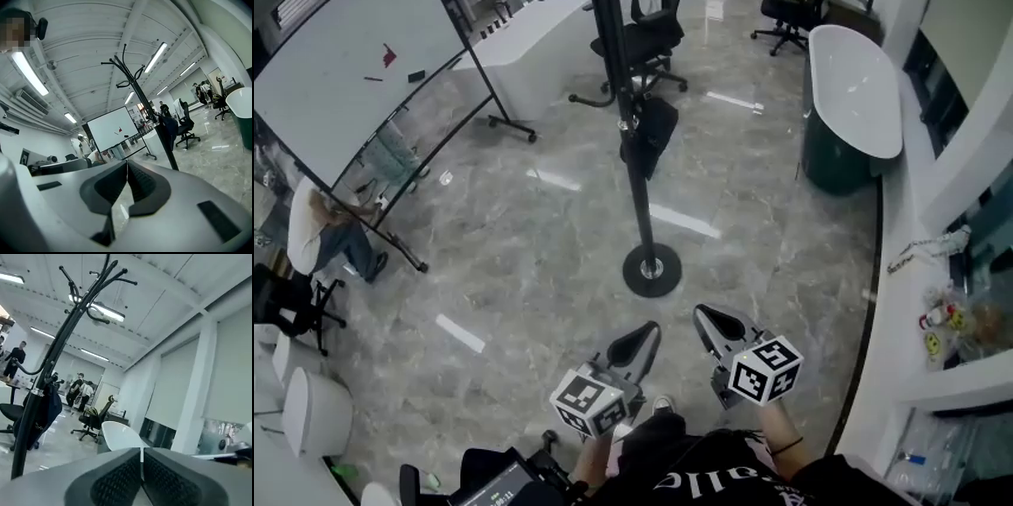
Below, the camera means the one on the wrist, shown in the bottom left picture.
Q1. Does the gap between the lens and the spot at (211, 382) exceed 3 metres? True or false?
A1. False.

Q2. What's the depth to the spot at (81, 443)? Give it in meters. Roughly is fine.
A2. 2.6

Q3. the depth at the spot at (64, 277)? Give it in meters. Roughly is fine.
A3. 2.2

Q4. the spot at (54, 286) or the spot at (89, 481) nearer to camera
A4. spot at (89, 481)

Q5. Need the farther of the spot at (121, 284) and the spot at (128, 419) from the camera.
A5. spot at (128, 419)

